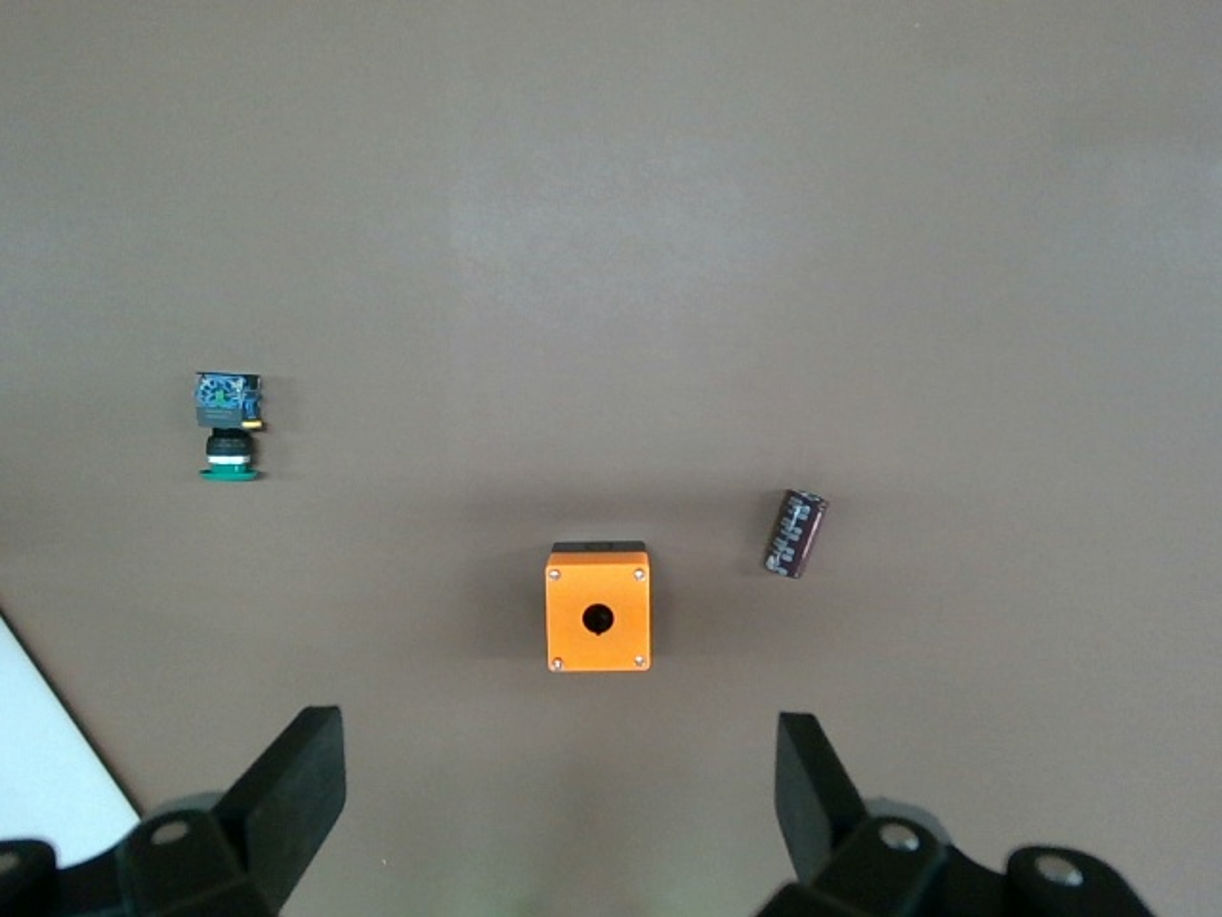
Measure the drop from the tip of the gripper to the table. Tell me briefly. I'd estimate 398 mm.
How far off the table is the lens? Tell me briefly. It's 549 mm up.
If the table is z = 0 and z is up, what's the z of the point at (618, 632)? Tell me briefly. Its height is 62 mm.
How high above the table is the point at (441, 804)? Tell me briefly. It's 0 mm up.
